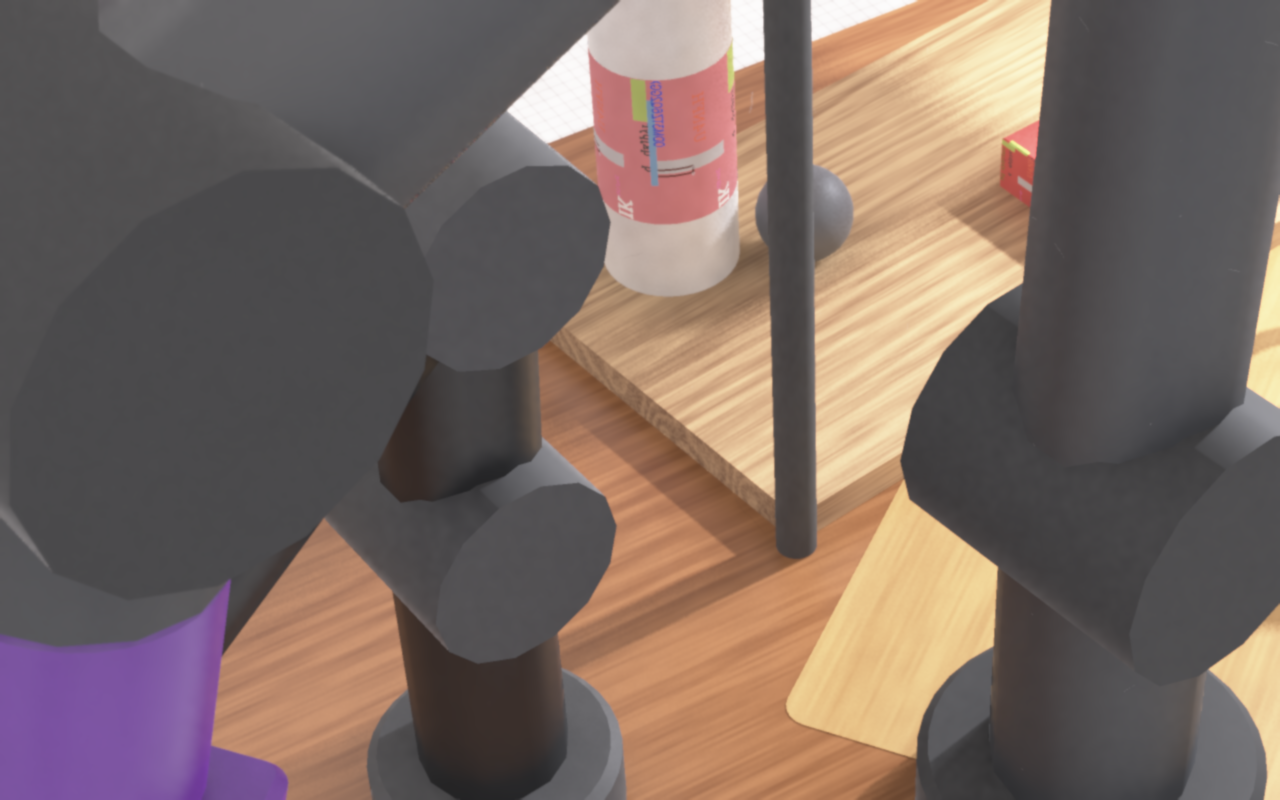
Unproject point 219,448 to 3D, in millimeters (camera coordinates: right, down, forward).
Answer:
(-79, 9, 529)

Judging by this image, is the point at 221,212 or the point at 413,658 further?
the point at 413,658

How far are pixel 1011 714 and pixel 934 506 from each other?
89mm

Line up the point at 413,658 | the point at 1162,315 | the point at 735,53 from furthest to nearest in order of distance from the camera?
the point at 735,53, the point at 413,658, the point at 1162,315

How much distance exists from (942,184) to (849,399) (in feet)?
0.487

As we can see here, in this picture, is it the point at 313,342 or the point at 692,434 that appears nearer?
the point at 313,342

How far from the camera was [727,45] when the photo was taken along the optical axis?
1.144 m

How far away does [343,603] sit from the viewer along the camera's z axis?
3.633 feet

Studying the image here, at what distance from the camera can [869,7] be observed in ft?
9.440

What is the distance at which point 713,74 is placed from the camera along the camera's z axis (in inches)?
44.96

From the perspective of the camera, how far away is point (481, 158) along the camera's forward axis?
802 millimetres

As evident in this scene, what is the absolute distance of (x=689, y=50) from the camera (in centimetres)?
112.6

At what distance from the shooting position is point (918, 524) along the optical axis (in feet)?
3.684

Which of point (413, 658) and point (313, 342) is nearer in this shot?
point (313, 342)

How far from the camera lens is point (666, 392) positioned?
3.824 feet

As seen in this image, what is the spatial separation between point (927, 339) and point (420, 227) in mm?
427

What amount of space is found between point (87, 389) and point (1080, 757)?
51.8 centimetres

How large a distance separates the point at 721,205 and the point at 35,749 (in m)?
0.646

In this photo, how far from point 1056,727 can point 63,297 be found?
52.3 cm

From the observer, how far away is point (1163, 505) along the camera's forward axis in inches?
32.82

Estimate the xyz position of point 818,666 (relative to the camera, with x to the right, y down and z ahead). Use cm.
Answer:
(6.8, 10.2, 107.0)

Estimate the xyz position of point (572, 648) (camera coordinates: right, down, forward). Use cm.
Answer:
(-2.6, 9.6, 108.4)

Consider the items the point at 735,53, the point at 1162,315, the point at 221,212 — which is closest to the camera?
the point at 221,212
